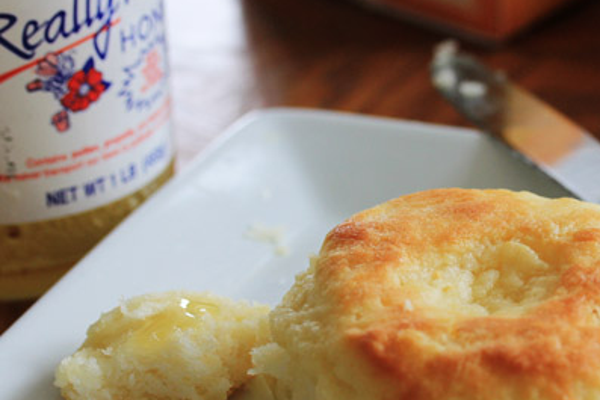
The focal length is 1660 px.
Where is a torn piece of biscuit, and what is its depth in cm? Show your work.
Position in the image: (165, 353)
Opposite edges: (56, 379), (268, 328)
Span in the image = sqrt((268 - 56)^2 + (379 - 328)^2) = 218 px
Actual span ≈ 3.8 cm
Distance from the camera = focal length * actual span / span in the image = 1660 * 3.8 / 218 = 28.9 cm
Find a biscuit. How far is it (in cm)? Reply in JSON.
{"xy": [494, 366], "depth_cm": 25.5}
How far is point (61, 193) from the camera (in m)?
0.344
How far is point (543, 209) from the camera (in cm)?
29.8
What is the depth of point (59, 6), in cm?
32.5
